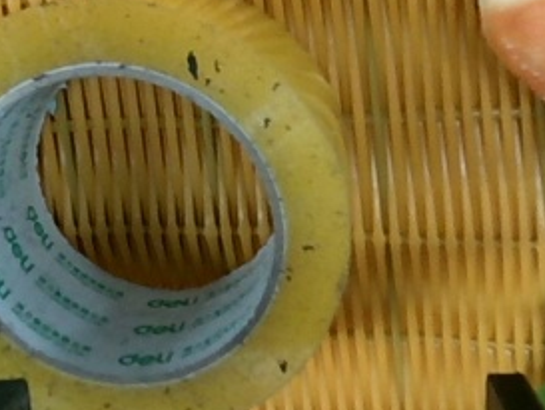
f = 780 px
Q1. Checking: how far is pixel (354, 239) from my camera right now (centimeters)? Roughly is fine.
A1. 23 centimetres.

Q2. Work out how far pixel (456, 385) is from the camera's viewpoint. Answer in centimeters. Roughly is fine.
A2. 24 centimetres.

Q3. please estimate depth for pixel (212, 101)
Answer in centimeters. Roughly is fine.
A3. 17 centimetres.

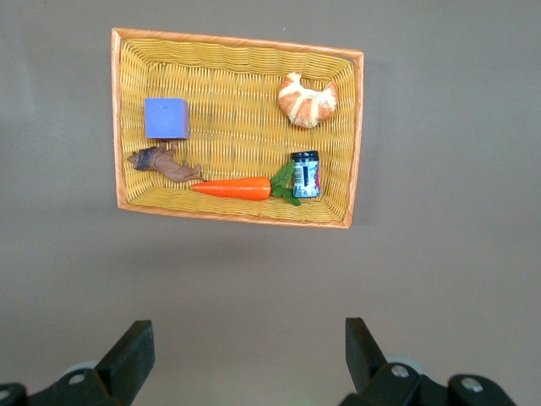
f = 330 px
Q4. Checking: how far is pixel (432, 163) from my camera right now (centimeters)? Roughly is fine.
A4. 60 centimetres.

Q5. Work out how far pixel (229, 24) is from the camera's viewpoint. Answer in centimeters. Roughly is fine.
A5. 56 centimetres.

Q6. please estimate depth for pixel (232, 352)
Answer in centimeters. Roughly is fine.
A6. 64 centimetres.

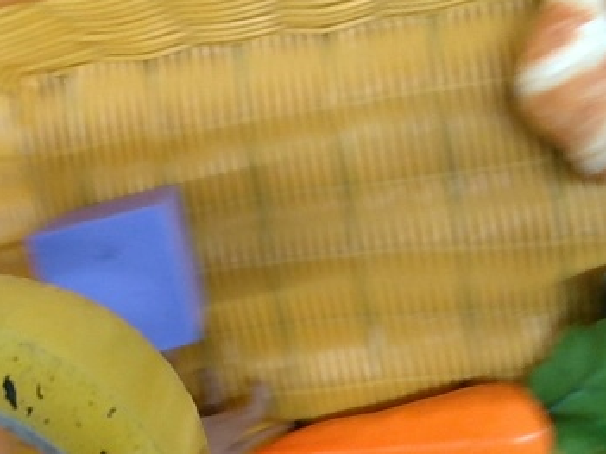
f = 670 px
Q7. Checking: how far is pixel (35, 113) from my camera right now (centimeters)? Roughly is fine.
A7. 31 centimetres.

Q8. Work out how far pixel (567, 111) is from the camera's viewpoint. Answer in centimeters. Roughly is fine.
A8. 29 centimetres.

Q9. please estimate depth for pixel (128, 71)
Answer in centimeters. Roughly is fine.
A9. 31 centimetres.

